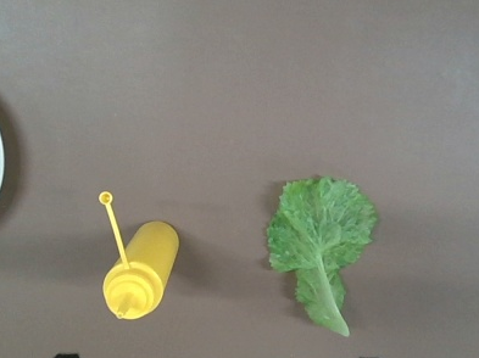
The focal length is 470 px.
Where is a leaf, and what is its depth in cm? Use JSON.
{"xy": [318, 238], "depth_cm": 49.9}
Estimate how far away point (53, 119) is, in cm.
48.3
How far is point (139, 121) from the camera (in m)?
0.488
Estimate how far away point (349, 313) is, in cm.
54.2
